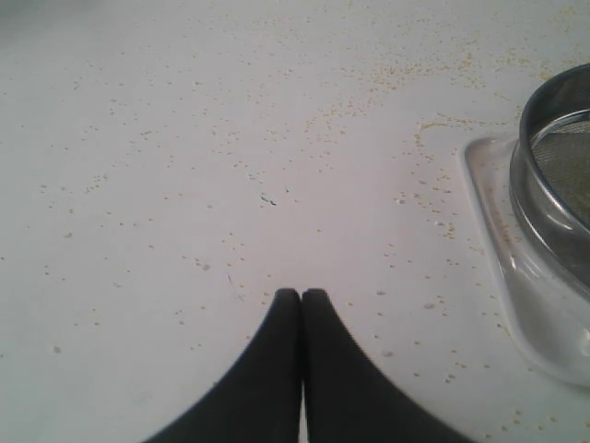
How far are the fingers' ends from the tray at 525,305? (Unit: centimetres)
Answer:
Around 18.7 cm.
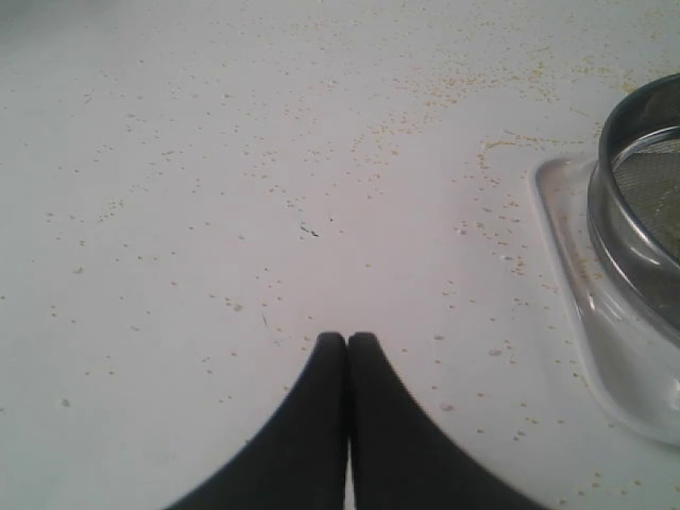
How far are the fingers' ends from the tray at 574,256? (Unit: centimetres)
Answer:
Around 22.2 cm.
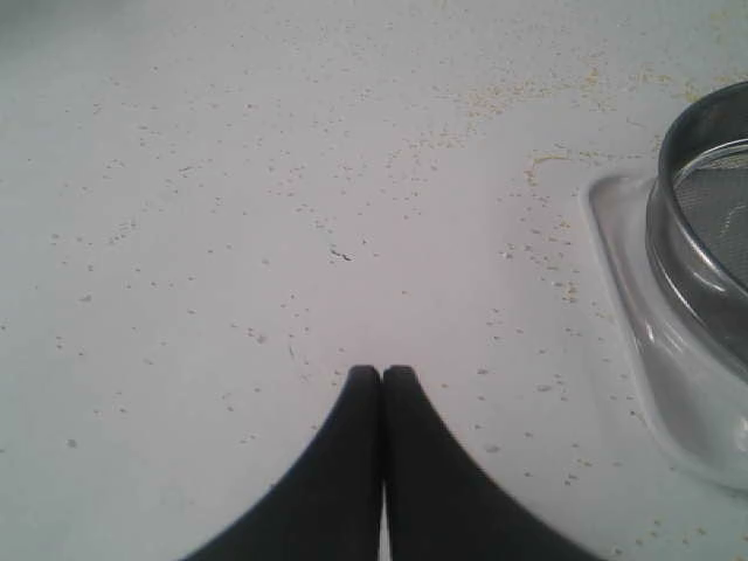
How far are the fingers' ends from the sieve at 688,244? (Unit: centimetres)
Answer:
Around 18.7 cm.
